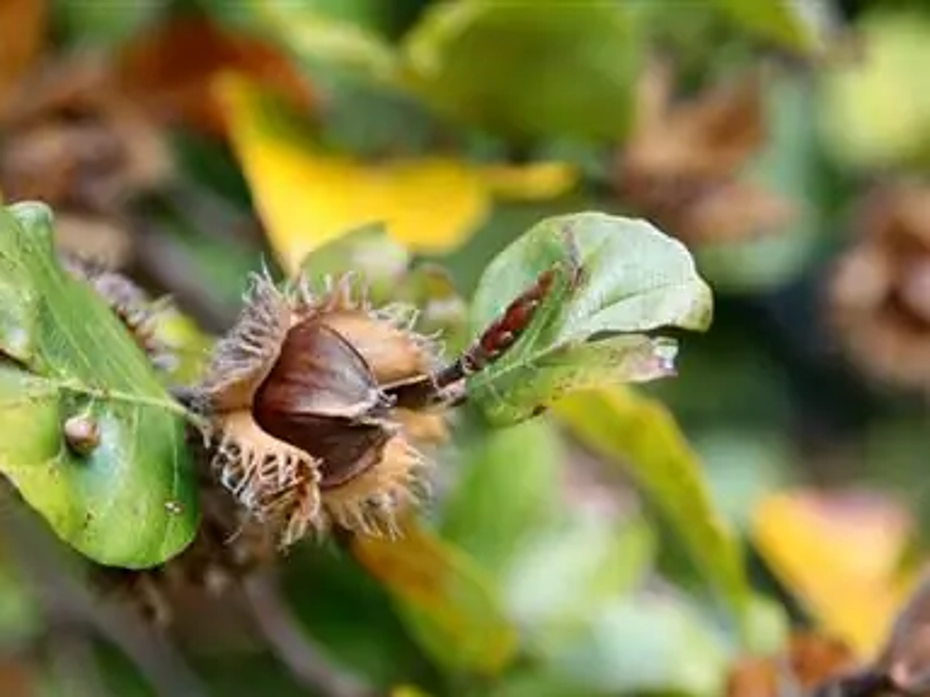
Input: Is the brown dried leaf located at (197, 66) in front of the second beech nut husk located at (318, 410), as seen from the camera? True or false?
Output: False
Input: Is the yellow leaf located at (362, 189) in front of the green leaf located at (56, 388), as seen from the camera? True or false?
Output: False
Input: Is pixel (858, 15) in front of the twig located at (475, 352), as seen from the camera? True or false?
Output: False
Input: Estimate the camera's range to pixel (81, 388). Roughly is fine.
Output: 28 cm
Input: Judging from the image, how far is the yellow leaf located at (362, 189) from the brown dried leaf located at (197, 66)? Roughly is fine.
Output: 4 cm
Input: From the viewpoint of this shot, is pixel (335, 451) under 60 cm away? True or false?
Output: True
